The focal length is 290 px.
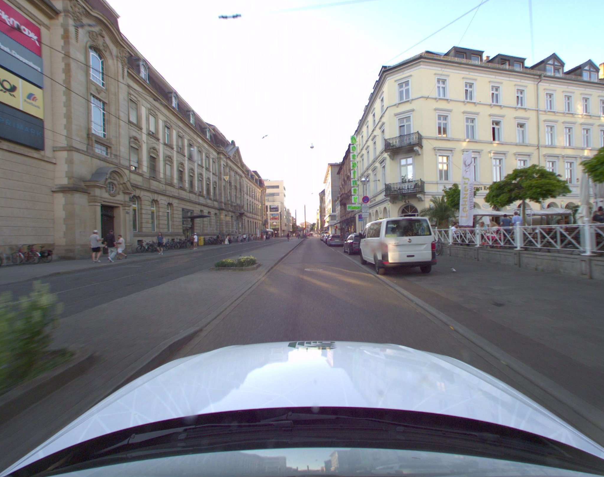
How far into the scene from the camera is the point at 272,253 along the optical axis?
63.2ft

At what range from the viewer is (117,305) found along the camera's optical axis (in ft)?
19.8

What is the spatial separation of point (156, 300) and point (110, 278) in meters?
5.19

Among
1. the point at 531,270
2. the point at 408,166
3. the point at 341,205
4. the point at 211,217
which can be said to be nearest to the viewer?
the point at 531,270

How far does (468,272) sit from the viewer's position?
9.15 m

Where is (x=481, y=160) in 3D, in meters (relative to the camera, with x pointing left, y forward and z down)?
(-15.84, 24.83, -6.77)

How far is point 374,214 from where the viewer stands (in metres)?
32.1

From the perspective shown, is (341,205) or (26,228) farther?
(341,205)

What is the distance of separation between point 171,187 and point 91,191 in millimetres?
14340

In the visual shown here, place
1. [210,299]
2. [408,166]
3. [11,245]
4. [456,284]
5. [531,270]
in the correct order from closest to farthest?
[210,299]
[456,284]
[531,270]
[11,245]
[408,166]

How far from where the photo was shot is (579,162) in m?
7.82

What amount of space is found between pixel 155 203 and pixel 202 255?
1627 centimetres

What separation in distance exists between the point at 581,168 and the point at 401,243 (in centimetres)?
501

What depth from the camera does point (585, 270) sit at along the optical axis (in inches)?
293

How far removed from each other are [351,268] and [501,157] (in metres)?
22.9

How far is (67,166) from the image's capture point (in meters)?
20.1

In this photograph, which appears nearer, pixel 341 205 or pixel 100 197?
pixel 100 197

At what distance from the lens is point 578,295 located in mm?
5716

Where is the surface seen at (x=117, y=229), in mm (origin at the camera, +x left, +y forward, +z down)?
(15407, 24432, -736)

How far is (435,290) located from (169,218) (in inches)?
1377

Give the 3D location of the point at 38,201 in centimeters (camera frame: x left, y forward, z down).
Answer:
(1712, 1901, -240)

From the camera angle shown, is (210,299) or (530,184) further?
(530,184)

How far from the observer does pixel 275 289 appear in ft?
25.7
